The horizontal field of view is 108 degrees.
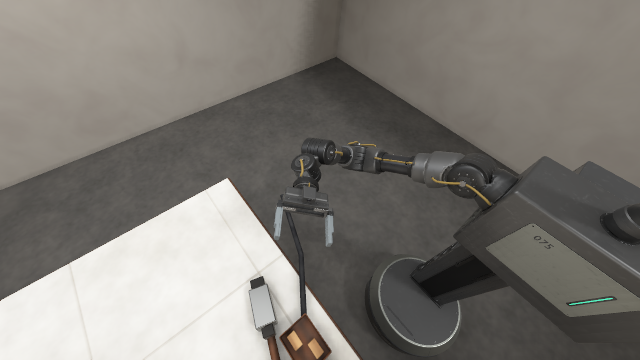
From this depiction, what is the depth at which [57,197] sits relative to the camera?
1925 millimetres

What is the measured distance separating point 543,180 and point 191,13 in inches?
102.11

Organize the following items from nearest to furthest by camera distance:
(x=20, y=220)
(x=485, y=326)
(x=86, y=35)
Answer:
(x=485, y=326)
(x=86, y=35)
(x=20, y=220)

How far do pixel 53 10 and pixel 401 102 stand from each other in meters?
3.06

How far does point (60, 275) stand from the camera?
879mm

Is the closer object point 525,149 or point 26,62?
point 26,62

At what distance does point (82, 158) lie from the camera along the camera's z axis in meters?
2.16

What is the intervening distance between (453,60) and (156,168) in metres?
2.97

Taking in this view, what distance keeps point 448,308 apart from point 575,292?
3.280 ft

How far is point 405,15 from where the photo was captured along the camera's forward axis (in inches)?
93.21

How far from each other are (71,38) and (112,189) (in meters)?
1.14

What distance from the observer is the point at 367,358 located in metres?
1.41

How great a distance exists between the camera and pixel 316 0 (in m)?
2.64

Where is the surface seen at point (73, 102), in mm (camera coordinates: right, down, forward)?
(-1984, -624, 1873)

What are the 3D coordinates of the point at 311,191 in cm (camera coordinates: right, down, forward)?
(-2.1, 2.8, 56.2)

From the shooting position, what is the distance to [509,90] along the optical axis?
2.01m

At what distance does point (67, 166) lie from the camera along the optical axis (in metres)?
2.10

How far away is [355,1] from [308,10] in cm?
57.1

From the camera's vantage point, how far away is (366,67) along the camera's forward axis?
121.67 inches

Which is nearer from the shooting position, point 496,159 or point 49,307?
point 49,307

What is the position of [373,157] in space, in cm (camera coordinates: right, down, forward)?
(18.1, -7.6, 78.8)

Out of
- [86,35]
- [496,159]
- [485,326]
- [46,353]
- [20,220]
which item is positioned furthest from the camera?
[496,159]
